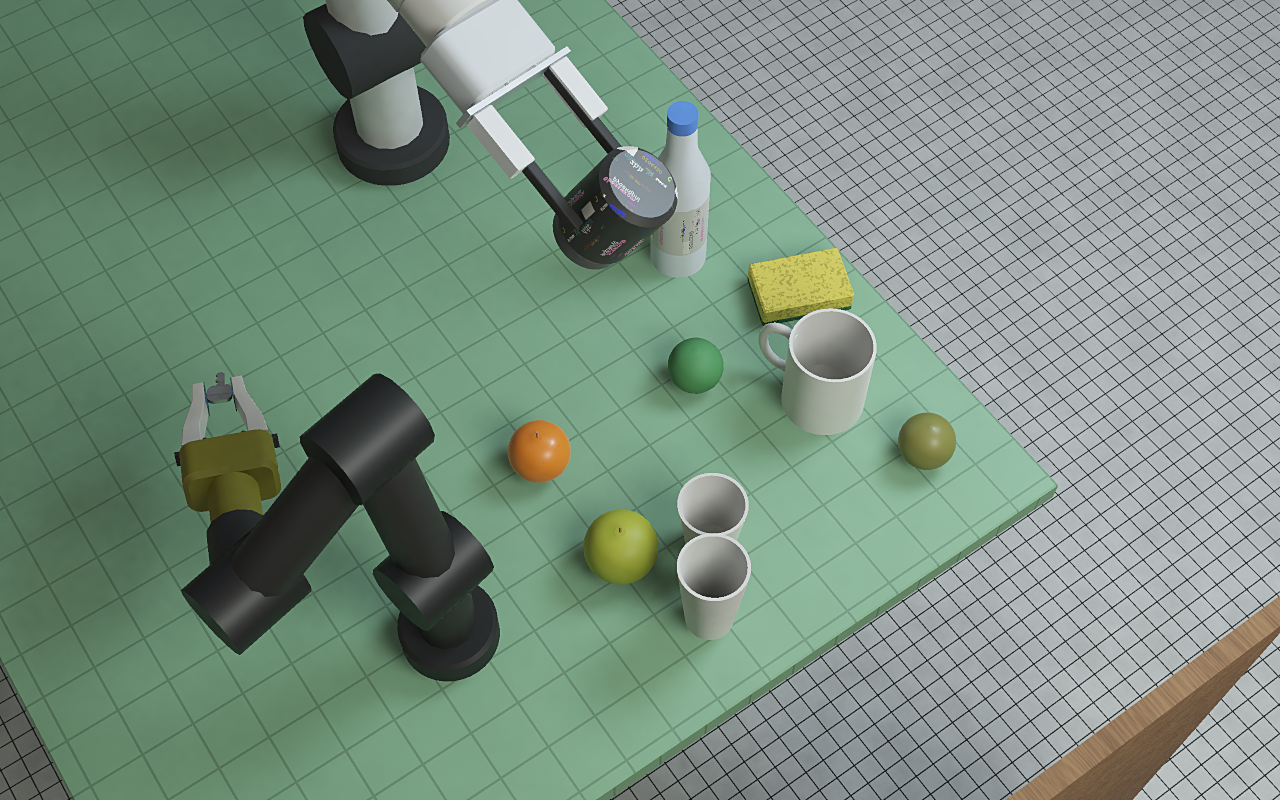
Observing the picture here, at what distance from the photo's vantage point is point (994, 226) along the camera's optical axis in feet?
8.476

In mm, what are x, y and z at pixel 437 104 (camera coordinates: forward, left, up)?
(1802, 226, 330)

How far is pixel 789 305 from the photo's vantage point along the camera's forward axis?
1673 mm

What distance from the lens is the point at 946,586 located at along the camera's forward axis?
2.265 m

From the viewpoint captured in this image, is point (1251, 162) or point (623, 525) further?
point (1251, 162)

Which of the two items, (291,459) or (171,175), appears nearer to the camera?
(291,459)

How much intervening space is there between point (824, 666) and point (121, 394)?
3.367 ft

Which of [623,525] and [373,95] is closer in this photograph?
[623,525]

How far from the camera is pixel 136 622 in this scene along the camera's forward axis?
5.001 ft

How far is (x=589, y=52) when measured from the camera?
1.888m

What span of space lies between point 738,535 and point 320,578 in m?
0.402

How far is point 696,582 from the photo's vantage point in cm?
150.4

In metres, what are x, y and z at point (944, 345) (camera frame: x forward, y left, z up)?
(2.469, -0.465, 0.083)

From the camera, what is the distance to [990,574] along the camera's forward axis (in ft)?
7.462

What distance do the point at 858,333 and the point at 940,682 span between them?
0.776 meters

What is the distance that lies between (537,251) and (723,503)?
38.0 cm

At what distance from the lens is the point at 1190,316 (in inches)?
98.24
